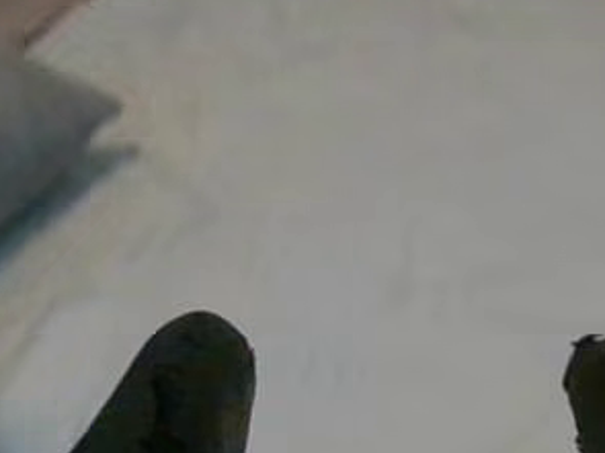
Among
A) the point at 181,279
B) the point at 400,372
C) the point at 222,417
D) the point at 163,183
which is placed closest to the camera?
the point at 222,417

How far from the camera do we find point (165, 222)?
52.7 centimetres

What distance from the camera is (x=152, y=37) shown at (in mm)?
841

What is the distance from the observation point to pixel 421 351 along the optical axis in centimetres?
38.9

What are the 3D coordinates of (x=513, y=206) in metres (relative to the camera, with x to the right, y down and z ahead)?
(0.122, -0.011, 0.479)

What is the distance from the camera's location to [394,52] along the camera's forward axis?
0.702m

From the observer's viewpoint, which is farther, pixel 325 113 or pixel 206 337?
pixel 325 113

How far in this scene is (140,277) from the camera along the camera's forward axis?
18.85 inches

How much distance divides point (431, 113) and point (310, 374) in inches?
10.61

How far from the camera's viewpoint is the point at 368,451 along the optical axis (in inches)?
13.62

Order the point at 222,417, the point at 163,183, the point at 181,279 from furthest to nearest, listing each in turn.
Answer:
the point at 163,183 → the point at 181,279 → the point at 222,417

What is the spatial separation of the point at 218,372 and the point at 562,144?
475 millimetres

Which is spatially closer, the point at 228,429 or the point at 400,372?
the point at 228,429

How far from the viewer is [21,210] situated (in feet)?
1.812

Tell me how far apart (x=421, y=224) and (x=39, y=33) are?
0.599m

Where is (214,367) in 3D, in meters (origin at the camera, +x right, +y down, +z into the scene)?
(-0.010, 0.016, 0.093)

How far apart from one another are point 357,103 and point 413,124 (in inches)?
2.37

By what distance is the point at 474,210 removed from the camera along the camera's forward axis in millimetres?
482

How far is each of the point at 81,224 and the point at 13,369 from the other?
0.447ft

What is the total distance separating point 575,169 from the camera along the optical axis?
503 millimetres

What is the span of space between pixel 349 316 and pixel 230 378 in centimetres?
32.8

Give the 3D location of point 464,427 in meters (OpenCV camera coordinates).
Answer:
(0.069, 0.086, 0.347)

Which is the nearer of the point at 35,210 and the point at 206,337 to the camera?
the point at 206,337
